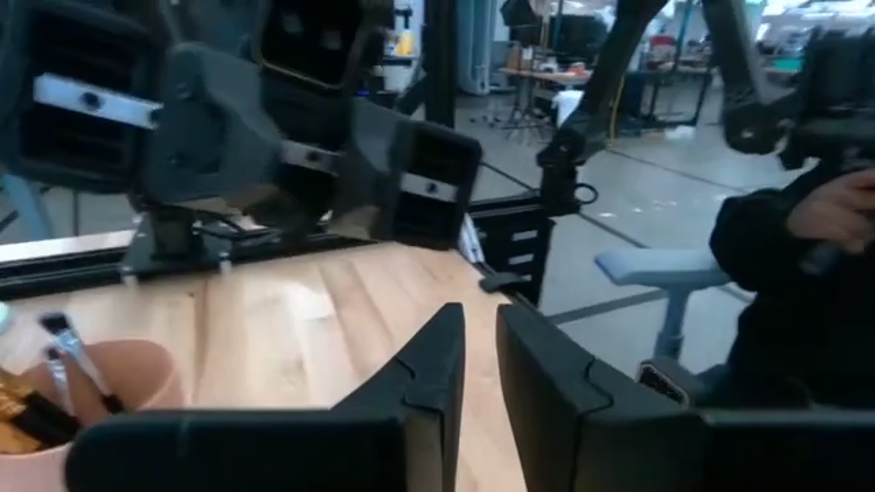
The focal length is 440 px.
Euclidean distance to the pink cup from fingertips: 8.4 inches
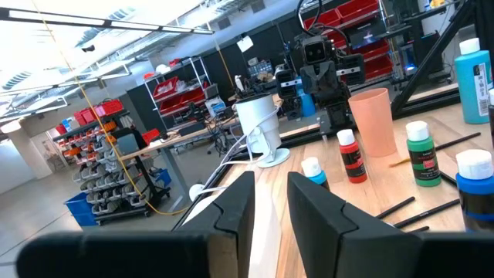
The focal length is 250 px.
Euclidean distance to the white cap at (474, 159) from fingertips: 10.0 inches
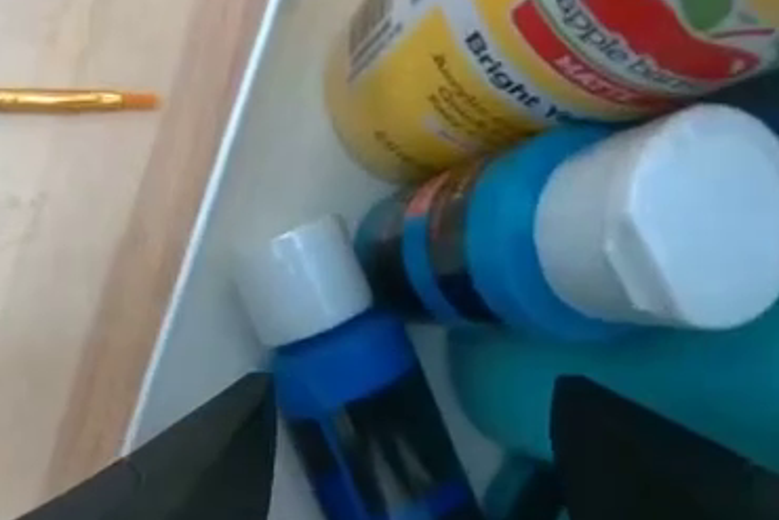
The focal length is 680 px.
Euclidean distance to the blue bottle at (401, 510) from fingertips: 1.4 inches
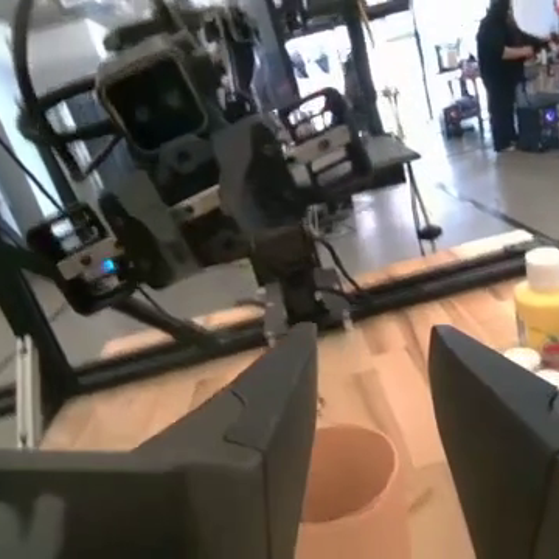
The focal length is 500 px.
Euclidean distance to the tan cup from fingertips: 6.3 inches
